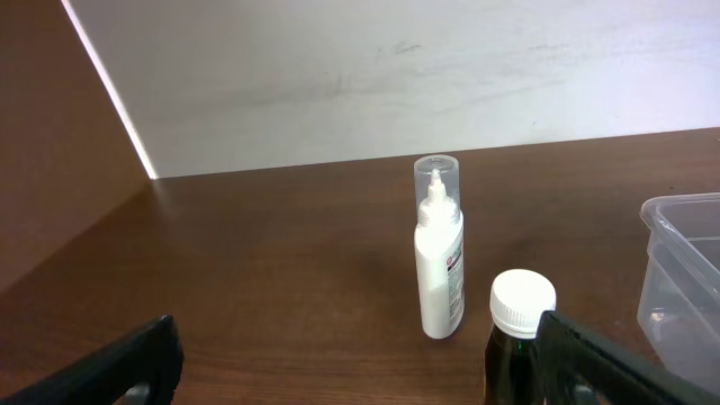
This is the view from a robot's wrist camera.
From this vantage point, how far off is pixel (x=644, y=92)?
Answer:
534 millimeters
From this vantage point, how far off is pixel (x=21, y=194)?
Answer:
508 millimeters
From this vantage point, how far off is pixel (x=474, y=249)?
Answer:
387 millimeters
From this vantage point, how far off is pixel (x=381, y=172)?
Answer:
599 millimeters
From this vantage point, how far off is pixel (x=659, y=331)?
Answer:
256 millimeters
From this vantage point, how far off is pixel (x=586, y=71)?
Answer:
530 millimeters
